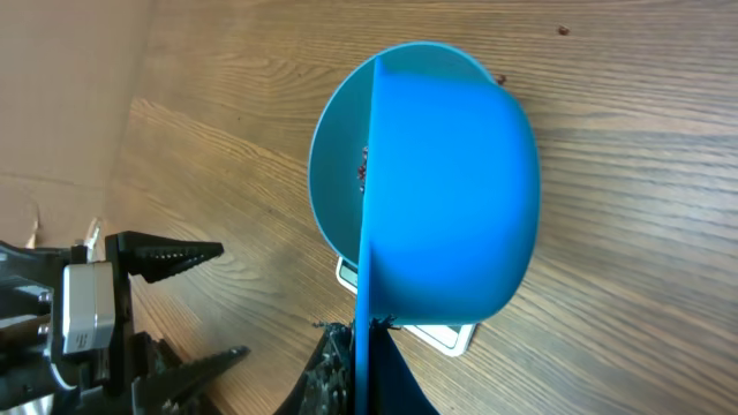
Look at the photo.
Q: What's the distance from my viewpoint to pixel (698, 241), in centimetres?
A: About 23.9cm from the camera.
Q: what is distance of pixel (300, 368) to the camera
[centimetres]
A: The camera is 43.7cm from pixel (300, 368).
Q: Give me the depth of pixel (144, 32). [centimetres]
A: Looks like 81.4cm.
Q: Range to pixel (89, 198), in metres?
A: 0.843m from the camera.
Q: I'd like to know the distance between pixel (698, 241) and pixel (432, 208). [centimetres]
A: Somewhere around 24.6cm.
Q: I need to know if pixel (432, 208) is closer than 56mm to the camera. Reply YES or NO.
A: NO
